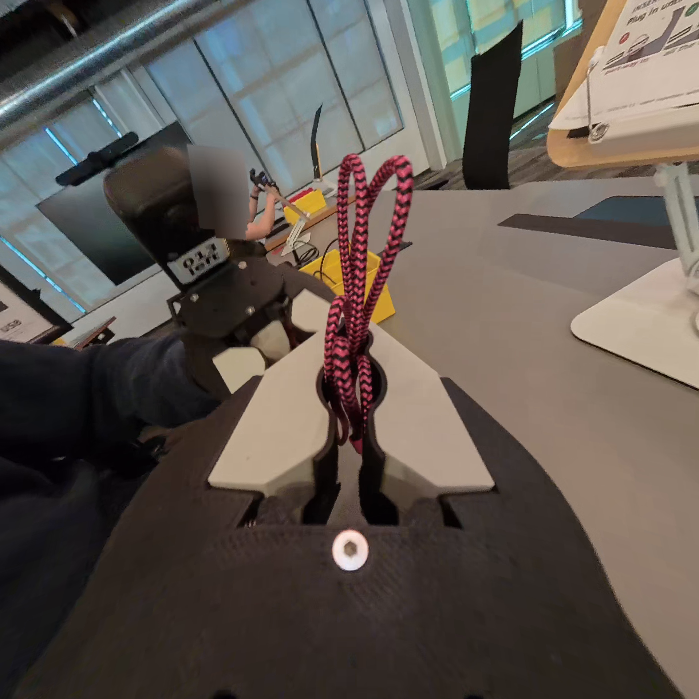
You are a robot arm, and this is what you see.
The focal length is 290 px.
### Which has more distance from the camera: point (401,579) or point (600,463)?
point (600,463)

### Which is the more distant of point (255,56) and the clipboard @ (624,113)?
point (255,56)

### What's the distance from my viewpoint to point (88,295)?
451.3 centimeters

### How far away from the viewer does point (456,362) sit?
35.7 centimeters

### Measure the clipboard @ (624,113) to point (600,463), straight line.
24.8 centimeters

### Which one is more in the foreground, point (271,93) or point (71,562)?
point (71,562)

